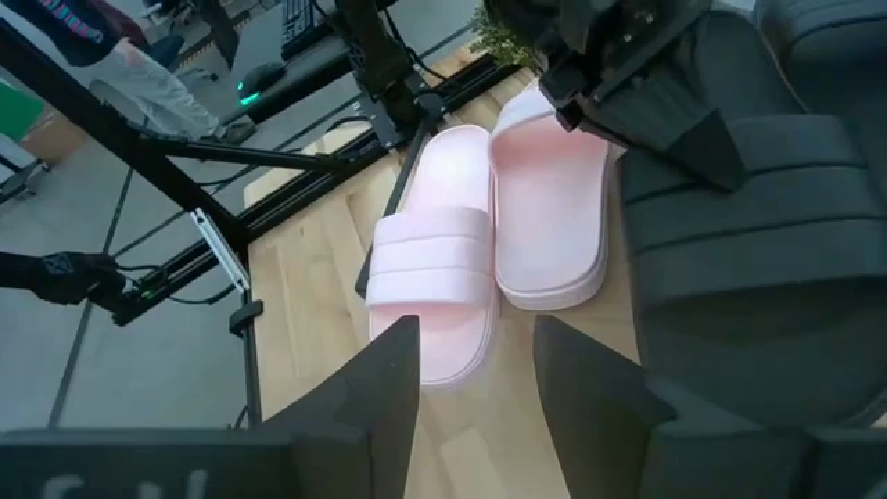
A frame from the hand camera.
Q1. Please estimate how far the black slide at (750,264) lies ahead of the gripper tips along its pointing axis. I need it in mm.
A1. 94

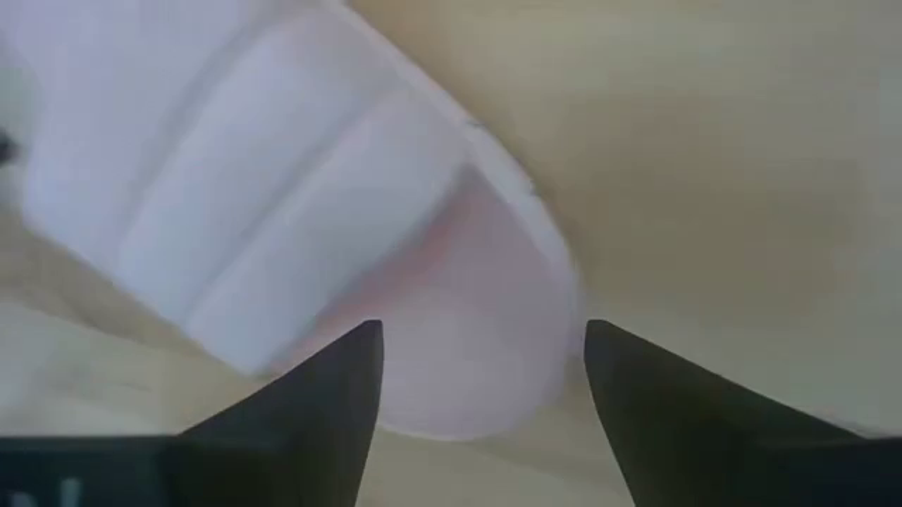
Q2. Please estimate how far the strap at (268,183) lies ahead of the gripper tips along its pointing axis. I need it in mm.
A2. 15

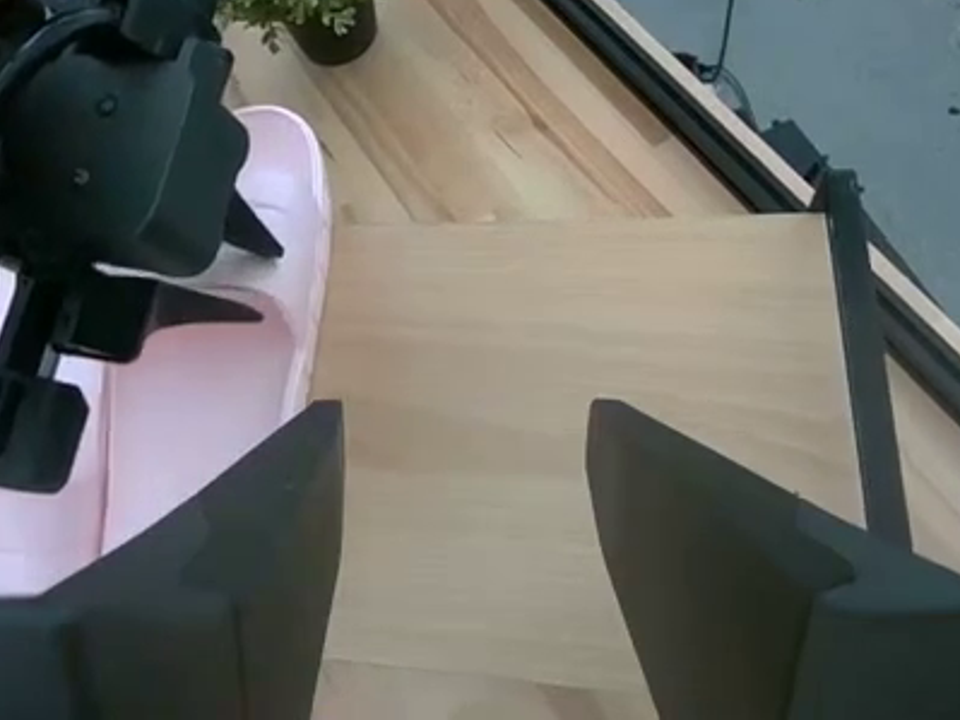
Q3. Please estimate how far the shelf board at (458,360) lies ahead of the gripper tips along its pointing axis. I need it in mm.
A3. 224

